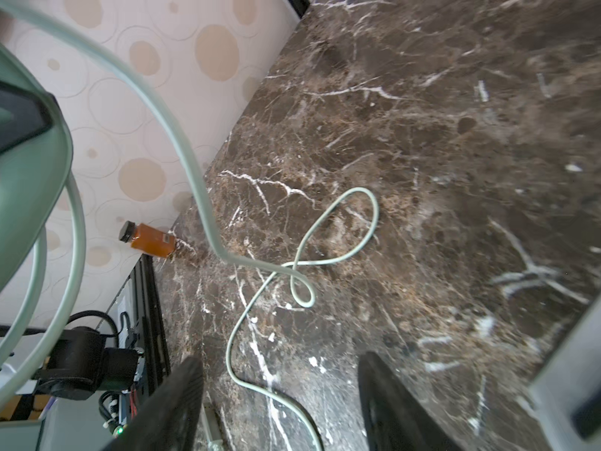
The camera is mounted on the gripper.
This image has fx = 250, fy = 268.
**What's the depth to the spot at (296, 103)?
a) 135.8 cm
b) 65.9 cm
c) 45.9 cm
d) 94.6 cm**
c)

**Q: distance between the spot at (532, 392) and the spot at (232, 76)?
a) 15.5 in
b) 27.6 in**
b)

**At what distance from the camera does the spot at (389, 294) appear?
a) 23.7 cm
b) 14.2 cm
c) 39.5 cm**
a)

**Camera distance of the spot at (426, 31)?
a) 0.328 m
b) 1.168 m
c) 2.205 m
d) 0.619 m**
a)

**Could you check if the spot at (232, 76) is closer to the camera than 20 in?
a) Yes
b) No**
b)

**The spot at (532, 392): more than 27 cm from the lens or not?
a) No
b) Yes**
a)

